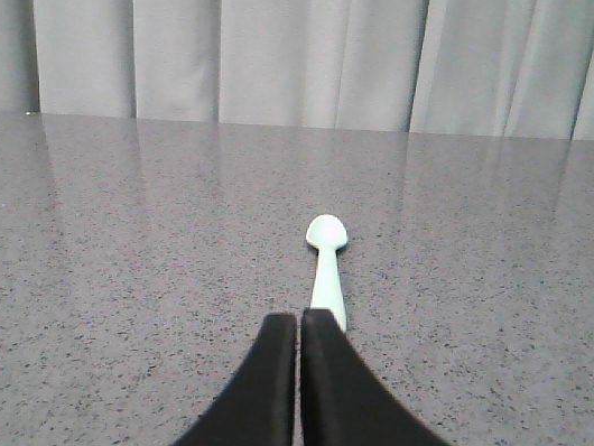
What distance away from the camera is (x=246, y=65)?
75.9cm

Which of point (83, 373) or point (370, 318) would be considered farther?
point (370, 318)

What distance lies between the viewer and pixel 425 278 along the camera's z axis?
39.7cm

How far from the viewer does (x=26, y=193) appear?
516 millimetres

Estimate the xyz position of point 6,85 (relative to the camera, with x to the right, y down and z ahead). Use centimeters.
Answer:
(-41.4, -19.6, 79.8)

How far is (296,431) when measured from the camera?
0.842 feet

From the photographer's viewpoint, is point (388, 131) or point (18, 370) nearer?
point (18, 370)

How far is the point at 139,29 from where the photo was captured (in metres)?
0.74

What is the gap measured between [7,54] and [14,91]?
0.169 feet

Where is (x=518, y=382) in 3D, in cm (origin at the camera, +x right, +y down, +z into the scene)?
(11.6, 8.3, 29.8)

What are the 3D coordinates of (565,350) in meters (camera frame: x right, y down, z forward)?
(0.153, 0.073, 0.326)

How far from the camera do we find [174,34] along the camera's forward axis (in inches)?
29.28

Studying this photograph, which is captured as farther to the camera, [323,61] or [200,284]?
[323,61]

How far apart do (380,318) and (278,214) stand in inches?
6.82

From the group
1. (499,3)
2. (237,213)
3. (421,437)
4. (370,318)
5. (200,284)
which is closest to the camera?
(421,437)

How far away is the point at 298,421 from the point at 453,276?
0.627 ft

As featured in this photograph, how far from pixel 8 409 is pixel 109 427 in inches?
1.99

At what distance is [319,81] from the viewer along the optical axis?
0.77 metres

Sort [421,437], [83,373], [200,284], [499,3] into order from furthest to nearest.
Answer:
[499,3] > [200,284] > [83,373] > [421,437]

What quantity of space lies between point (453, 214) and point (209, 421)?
1.511ft

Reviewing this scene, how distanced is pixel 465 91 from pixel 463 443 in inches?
23.73

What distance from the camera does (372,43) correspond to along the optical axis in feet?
2.44

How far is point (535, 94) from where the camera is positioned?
0.76 metres
